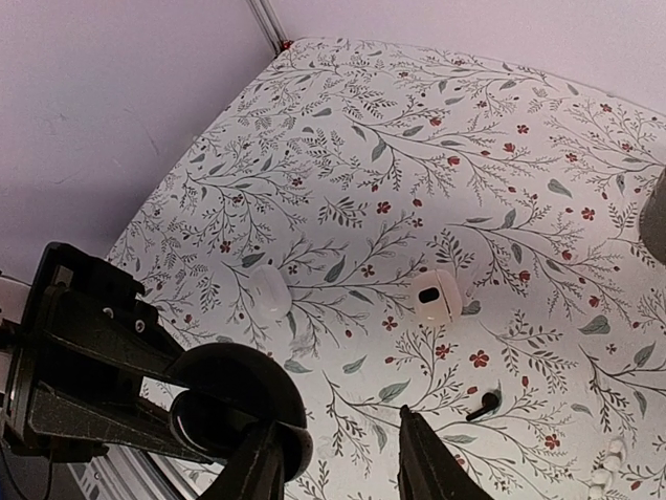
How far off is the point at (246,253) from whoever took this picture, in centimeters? 43.5 cm
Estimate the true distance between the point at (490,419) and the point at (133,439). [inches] 11.0 in
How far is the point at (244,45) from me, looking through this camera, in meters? 0.665 m
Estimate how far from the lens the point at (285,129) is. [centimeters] 52.8 cm
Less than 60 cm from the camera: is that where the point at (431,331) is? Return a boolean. True
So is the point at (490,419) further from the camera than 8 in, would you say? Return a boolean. True
